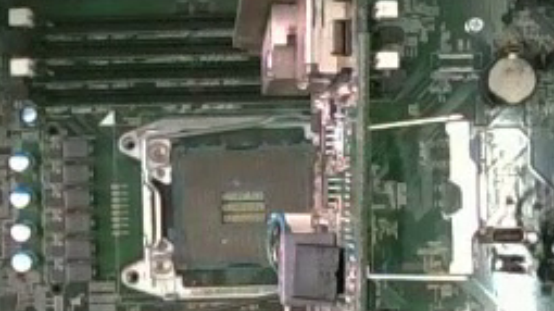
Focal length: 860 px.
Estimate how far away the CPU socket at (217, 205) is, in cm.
35.9
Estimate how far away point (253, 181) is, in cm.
35.7
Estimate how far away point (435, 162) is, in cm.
36.0
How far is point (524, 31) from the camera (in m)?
0.36
